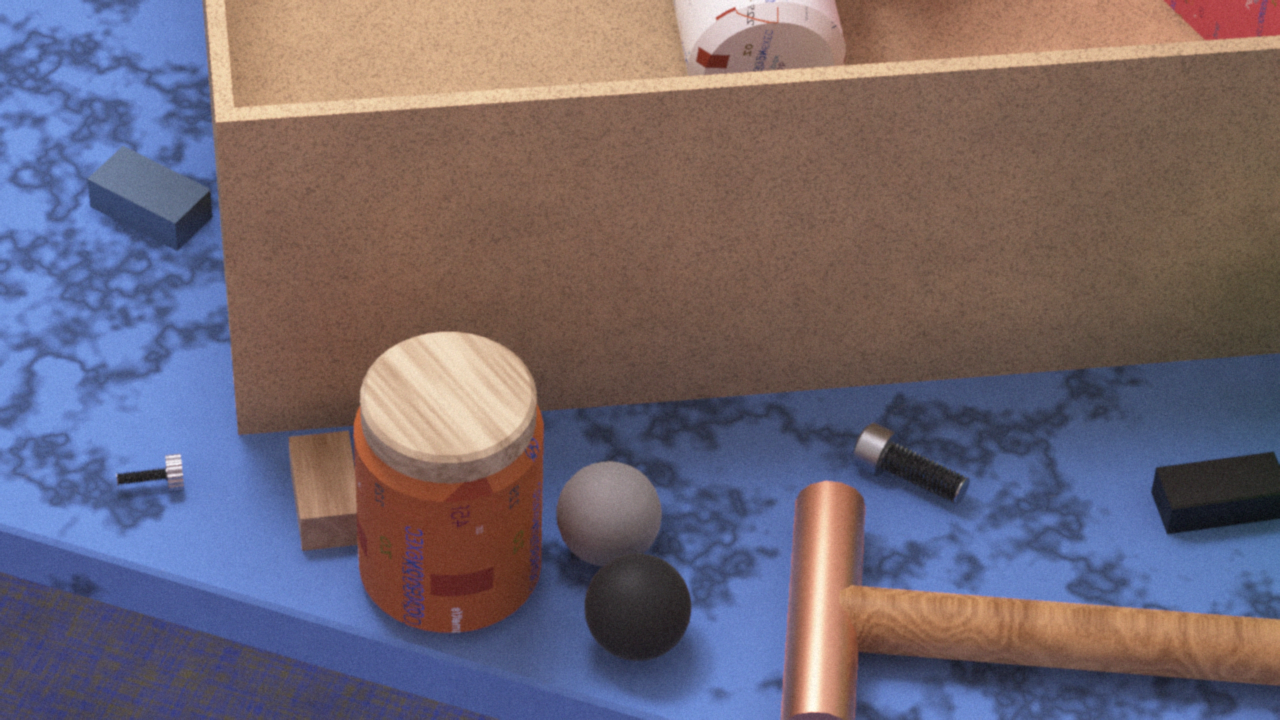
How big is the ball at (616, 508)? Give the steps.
Physical size ≈ 3.9 cm
Opposite edges: (558, 526), (657, 497)
Size in pixels = √((657 - 558)² + (526 - 497)²) = 103 px
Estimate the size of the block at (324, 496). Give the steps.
Physical size ≈ 4.5 cm
Opposite edges: (318, 434), (330, 547)
Size in pixels = √((330 - 318)² + (547 - 434)²) = 114 px
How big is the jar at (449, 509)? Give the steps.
Physical size ≈ 11.4 cm
Opposite edges: (449, 332), (449, 632)
Size in pixels = 632 - 332 = 300 px
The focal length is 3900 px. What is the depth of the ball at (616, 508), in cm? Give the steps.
Depth = focal length × physical size / size in pixels = 3900 × 3.9 / 103 = 147.7 cm
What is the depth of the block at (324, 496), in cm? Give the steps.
Depth = focal length × physical size / size in pixels = 3900 × 4.5 / 114 = 153.9 cm
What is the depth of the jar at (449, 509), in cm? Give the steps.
Depth = focal length × physical size / size in pixels = 3900 × 11.4 / 300 = 148.2 cm
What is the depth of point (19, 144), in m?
1.629
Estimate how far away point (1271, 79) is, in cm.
145.3
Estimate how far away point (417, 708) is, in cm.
231.2
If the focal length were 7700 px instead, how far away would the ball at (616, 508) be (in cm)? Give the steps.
Depth = focal length × physical size / size in pixels = 7700 × 3.9 / 103 = 291.6 cm
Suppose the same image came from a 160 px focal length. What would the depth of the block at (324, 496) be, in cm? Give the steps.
Depth = focal length × physical size / size in pixels = 160 × 4.5 / 114 = 6.3 cm
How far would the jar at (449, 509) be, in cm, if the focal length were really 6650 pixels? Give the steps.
Depth = focal length × physical size / size in pixels = 6650 × 11.4 / 300 = 252.7 cm
